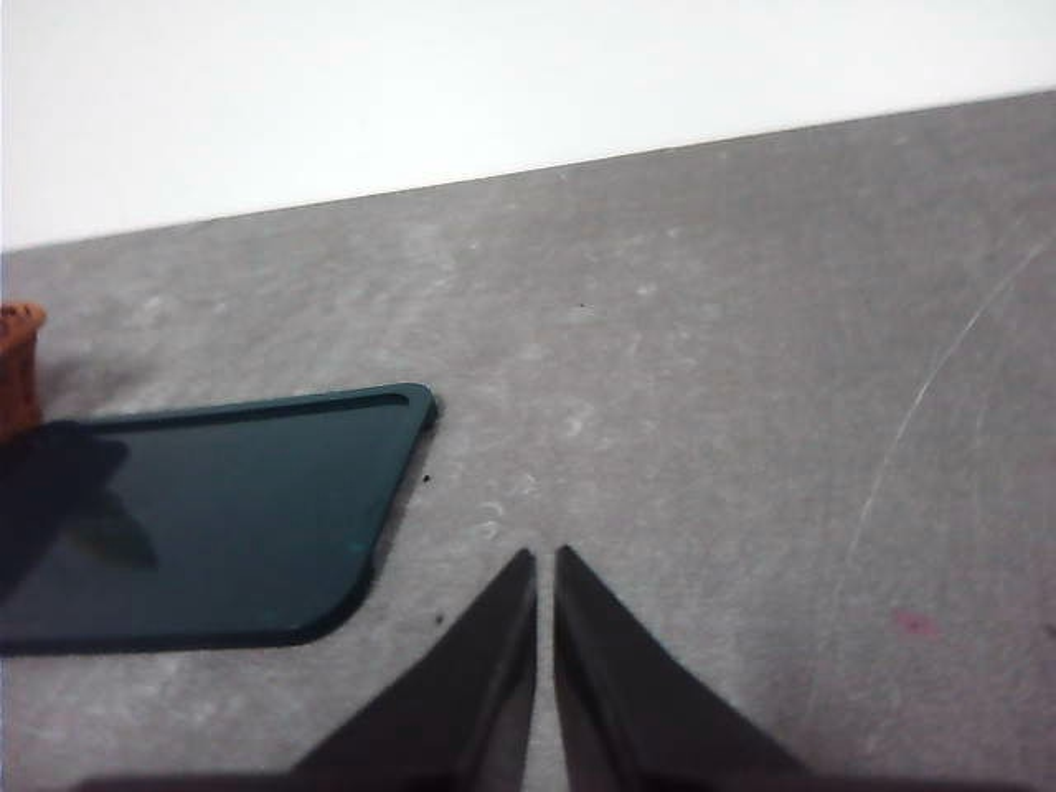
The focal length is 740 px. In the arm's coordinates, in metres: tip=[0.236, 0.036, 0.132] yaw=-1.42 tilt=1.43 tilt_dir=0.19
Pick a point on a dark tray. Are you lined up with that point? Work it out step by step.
Dark tray: pixel (198, 520)
Where the gripper would land if lowered straight down: below the image
Offset right in the image ≈ -0.189 m
Offset up in the image ≈ 0.179 m
Image right, in the arm's axes = (cos(yaw), sin(yaw)) = (cos(-1.42), sin(-1.42)) = (0.150, -0.989)
Image up, in the arm's axes = (-sin(yaw), cos(yaw)) = (0.989, 0.150)
Move = offset right × image right + offset up × image up = -0.189 × (0.150, -0.989) + 0.179 × (0.989, 0.150) = (0.149, 0.214) m
Target = tip + move = (0.236, 0.036) + (0.149, 0.214) = (0.385, 0.250) m
Length of the move = √(0.149² + 0.214²) = 0.261 m
Lined up (within 0.02 m)? 0.261 ≥ 0.02, so no
